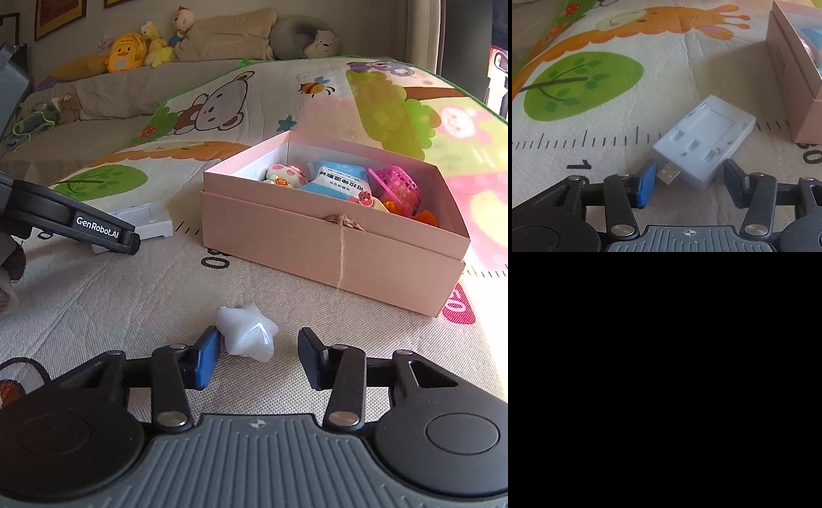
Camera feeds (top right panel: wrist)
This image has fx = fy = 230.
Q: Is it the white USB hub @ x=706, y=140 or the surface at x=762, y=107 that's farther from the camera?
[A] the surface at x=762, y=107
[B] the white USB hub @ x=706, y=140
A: [A] the surface at x=762, y=107
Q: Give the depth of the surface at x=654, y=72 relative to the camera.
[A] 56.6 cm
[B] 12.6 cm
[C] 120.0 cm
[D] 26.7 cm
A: [D] 26.7 cm
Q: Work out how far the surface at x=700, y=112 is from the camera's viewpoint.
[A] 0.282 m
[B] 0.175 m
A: [B] 0.175 m
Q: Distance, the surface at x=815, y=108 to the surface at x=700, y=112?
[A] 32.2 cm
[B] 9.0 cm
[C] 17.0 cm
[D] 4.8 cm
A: [B] 9.0 cm
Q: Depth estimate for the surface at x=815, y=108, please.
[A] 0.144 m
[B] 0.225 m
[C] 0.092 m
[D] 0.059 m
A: [A] 0.144 m
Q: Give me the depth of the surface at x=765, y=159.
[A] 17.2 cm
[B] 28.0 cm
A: [A] 17.2 cm
